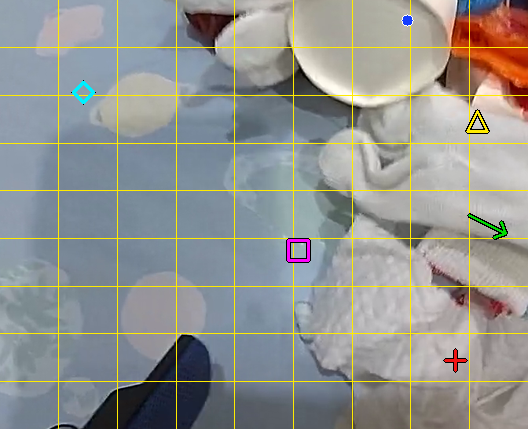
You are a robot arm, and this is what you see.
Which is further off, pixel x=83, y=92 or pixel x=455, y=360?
pixel x=83, y=92
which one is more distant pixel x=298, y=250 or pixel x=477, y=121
pixel x=298, y=250
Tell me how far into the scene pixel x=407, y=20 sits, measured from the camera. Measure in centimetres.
12.5 centimetres
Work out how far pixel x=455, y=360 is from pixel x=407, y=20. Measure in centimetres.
9.6 centimetres
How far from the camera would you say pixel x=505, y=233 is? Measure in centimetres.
12.0 centimetres
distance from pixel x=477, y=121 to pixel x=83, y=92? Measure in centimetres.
16.5 centimetres
